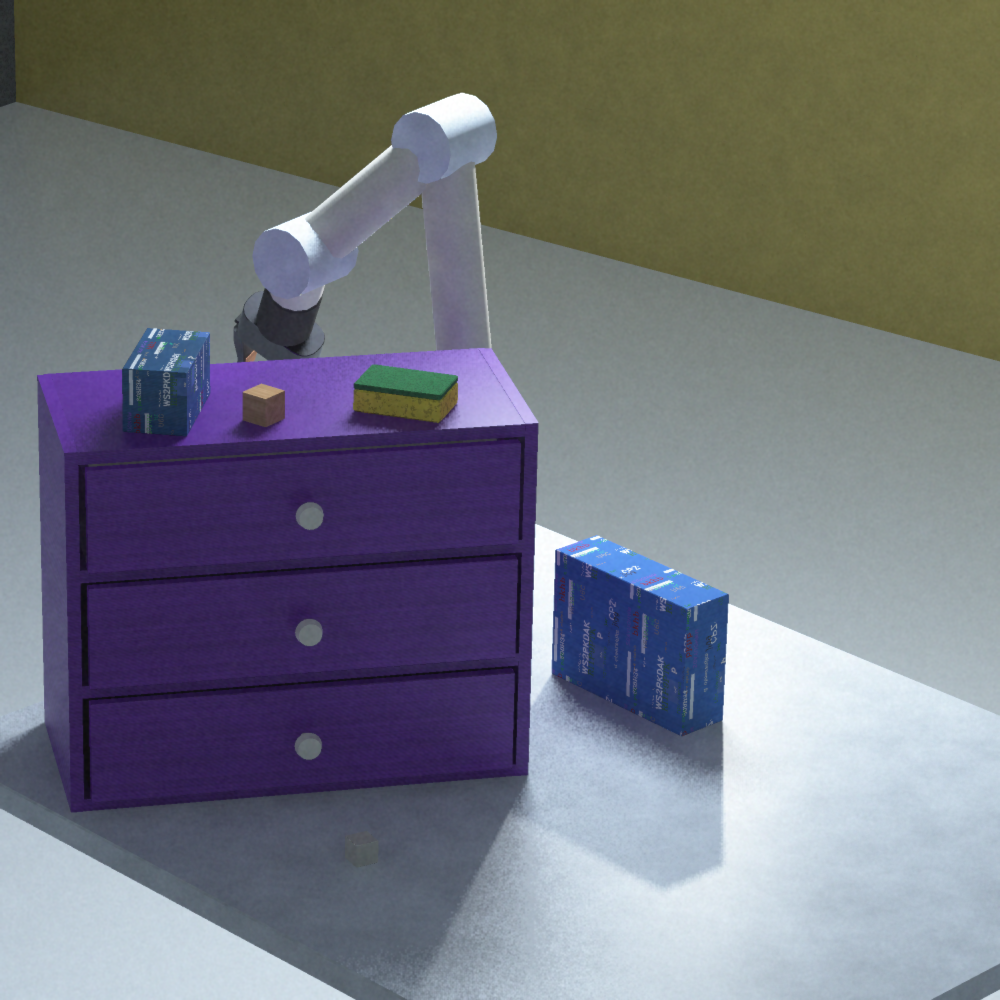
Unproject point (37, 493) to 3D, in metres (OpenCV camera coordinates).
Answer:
(-0.796, -0.011, 7.138)

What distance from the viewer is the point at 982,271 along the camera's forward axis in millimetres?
7801

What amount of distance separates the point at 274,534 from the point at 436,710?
26.9cm

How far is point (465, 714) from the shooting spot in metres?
4.265

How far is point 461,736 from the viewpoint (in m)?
4.274

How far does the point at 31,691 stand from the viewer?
6411mm

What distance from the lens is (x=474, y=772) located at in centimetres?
430.8

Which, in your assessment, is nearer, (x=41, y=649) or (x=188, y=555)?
(x=188, y=555)

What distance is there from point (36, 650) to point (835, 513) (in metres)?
1.452

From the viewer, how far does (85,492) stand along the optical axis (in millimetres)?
4106

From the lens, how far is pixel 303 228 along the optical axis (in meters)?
4.490

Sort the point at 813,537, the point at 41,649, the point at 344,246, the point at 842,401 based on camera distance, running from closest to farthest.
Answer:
the point at 344,246 → the point at 41,649 → the point at 813,537 → the point at 842,401

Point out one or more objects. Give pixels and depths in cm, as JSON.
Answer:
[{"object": "cube", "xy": [263, 405], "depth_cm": 413.5}]

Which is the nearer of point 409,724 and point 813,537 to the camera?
point 409,724

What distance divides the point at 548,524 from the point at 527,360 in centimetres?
78.3

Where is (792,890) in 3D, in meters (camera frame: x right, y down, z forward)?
(0.289, 0.386, 4.102)

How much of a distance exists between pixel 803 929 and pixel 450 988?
0.365 meters

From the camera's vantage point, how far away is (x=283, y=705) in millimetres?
4214
